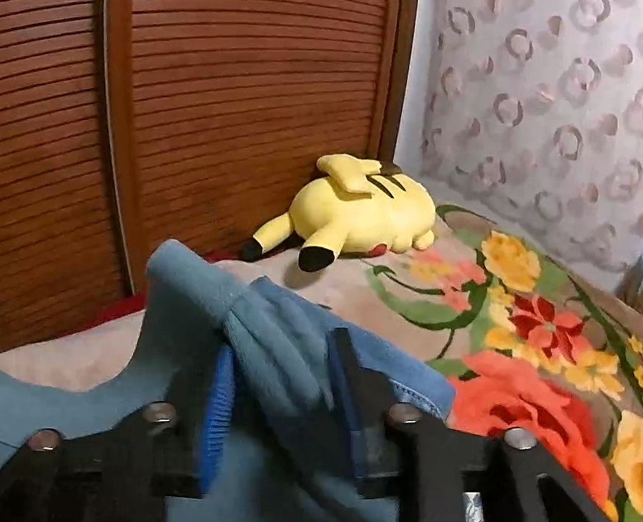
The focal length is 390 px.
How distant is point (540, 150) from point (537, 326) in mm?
717

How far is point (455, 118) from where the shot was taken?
1.293 m

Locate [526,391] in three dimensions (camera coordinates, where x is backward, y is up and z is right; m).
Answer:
(-0.570, -0.218, 0.348)

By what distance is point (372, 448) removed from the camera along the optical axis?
71 mm

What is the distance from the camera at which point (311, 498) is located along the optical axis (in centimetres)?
10.9

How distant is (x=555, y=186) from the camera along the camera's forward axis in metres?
1.149

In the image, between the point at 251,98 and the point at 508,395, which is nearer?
the point at 508,395

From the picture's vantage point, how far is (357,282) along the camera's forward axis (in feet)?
2.416

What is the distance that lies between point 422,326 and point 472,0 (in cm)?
109.0

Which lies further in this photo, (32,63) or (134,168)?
(134,168)

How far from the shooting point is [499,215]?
4.388 feet

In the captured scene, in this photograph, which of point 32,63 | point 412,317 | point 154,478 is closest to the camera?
point 154,478

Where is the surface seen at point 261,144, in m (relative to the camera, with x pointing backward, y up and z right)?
(-0.757, 0.233, -0.117)

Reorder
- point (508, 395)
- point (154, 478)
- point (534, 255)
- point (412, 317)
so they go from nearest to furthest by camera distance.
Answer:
point (154, 478), point (508, 395), point (412, 317), point (534, 255)

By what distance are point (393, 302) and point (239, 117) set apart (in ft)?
1.455

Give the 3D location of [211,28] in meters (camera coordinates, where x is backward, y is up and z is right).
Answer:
(-0.547, 0.385, -0.174)

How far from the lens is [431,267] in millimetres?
817

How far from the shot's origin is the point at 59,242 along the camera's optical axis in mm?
534

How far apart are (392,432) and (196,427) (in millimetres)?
40

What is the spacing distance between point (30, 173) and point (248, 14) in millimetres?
453

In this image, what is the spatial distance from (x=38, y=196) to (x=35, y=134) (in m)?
0.098

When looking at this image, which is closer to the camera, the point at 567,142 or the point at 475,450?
the point at 475,450

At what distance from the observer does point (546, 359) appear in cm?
63.7
